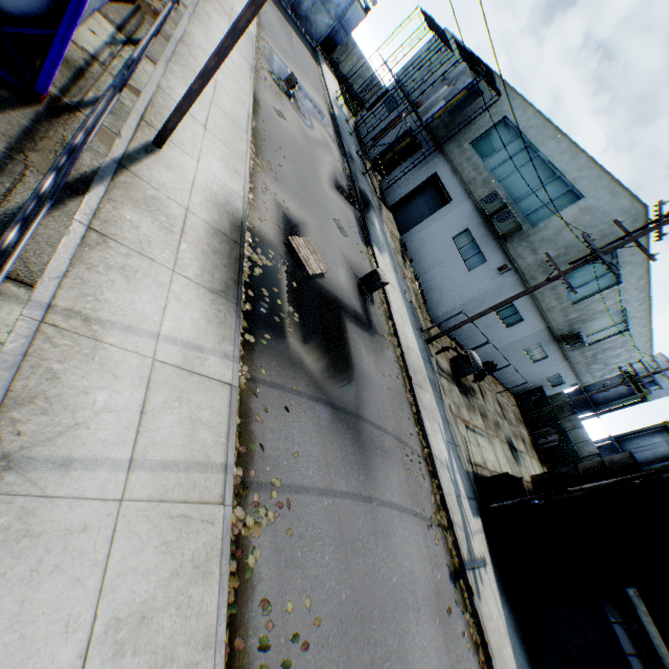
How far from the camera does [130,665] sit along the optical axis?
10.6 ft

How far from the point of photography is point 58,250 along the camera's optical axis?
452cm

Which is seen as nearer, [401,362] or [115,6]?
[115,6]

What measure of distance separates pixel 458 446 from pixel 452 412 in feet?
5.60

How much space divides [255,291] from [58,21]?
5097 millimetres

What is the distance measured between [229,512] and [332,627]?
8.83 ft

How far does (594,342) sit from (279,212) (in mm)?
23405

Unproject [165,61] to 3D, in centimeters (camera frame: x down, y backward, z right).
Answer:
(-751, -920, -464)

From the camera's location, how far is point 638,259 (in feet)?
53.5

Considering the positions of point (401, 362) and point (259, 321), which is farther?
point (401, 362)

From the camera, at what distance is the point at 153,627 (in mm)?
3477

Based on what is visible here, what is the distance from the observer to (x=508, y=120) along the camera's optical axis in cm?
2045

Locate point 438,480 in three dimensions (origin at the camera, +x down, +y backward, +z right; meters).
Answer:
(4.53, -10.40, 3.23)

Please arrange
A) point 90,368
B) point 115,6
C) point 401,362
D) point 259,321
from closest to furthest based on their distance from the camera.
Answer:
point 90,368 < point 259,321 < point 115,6 < point 401,362

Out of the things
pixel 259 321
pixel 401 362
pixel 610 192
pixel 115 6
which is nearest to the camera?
pixel 259 321

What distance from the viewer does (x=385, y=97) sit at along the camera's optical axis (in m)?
31.3

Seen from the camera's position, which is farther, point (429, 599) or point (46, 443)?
point (429, 599)

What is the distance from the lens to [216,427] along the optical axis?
5.15 metres

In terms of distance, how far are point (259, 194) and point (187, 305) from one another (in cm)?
587

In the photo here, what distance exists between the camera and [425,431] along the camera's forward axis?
1127 cm

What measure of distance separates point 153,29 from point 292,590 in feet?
27.9

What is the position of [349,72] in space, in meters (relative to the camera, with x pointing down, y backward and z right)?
(-29.77, -38.03, 1.72)

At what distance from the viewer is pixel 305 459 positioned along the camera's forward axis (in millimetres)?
6578
